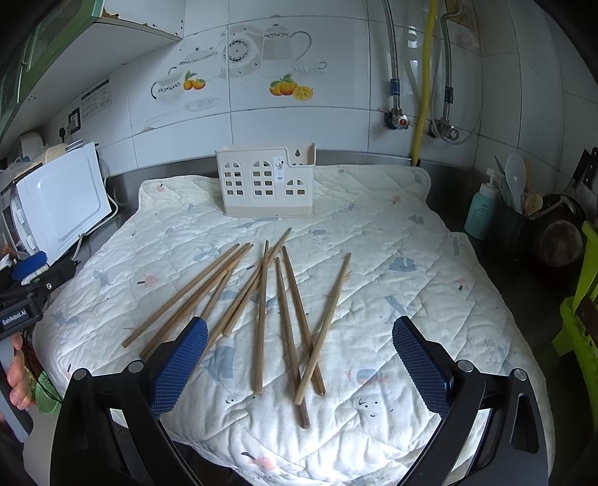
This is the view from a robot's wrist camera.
Q: Which sits closer to the camera, the spot at (320, 215) or the spot at (172, 367), in this frame?
A: That would be the spot at (172, 367).
Q: farther from camera: the spot at (129, 212) than the spot at (275, 226)?
A: Yes.
Q: The spot at (424, 370) is how far from the camera, in cm?
A: I'd estimate 7 cm.
Q: Based on this photo, what's the distance between the spot at (122, 293) and the spot at (172, 367), in cm?
A: Just about 30 cm.
Q: What's the z-distance of the spot at (122, 293) from the camera, in cm?
A: Somewhere near 27 cm.
Q: Let me know whether the spot at (322, 315) is farther from the camera than 40 cm.
A: No.
Q: Measure the straight-line distance from the spot at (424, 370) to the spot at (129, 212). In cm, please.
A: They're about 78 cm apart.
